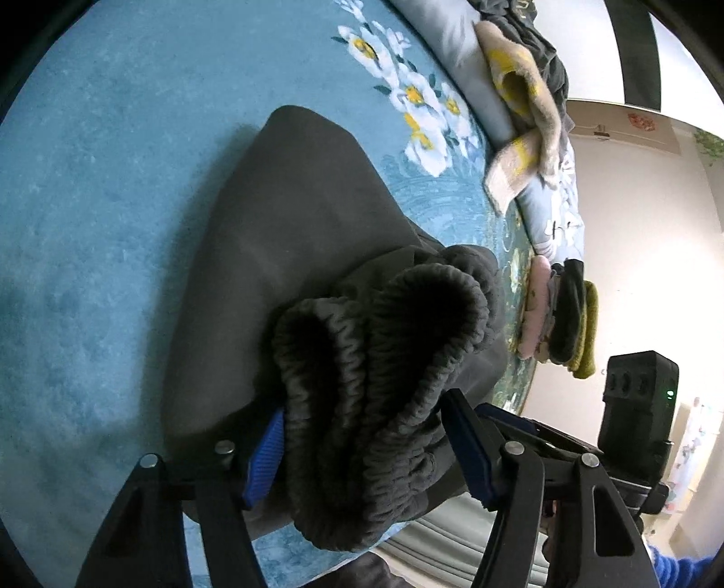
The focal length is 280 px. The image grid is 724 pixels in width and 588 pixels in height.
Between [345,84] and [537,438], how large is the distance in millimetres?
247

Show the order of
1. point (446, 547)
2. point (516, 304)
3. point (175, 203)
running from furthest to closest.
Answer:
point (446, 547)
point (516, 304)
point (175, 203)

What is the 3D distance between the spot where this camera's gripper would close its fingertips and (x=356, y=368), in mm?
35

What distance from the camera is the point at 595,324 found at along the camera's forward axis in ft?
1.562

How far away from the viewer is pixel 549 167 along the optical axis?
0.296 m

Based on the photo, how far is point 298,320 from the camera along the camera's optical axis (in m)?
0.099

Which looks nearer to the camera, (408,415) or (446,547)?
(408,415)

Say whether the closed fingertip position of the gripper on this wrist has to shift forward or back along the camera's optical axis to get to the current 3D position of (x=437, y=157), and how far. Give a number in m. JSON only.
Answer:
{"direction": "forward", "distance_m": 0.089}

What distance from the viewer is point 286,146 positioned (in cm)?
9.7

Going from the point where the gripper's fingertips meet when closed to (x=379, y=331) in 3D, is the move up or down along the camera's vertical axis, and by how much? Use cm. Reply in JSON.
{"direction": "up", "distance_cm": 2.9}

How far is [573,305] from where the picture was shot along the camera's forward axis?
45.7 cm

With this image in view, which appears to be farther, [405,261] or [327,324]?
[405,261]

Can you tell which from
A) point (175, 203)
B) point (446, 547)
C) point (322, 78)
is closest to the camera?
point (175, 203)

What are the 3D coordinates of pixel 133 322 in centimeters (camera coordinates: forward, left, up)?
(8.3, 9.2, -0.3)

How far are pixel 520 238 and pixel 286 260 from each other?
1.660ft

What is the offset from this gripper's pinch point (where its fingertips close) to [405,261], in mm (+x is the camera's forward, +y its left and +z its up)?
(1, -20, 60)

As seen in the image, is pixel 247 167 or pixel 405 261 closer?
pixel 247 167

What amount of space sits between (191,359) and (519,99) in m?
0.385

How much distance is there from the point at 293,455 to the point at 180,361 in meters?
0.058

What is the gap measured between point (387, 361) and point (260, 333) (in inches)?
1.96

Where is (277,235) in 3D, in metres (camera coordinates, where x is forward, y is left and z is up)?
(0.101, 0.034, 0.031)

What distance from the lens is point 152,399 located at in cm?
9.1

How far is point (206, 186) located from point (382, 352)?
0.101m

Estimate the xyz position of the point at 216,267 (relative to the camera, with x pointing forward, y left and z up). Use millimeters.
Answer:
(91, 54, 17)

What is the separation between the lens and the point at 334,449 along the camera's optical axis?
102 millimetres

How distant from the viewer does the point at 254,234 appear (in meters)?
0.096

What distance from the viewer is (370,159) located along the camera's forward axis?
0.165 meters
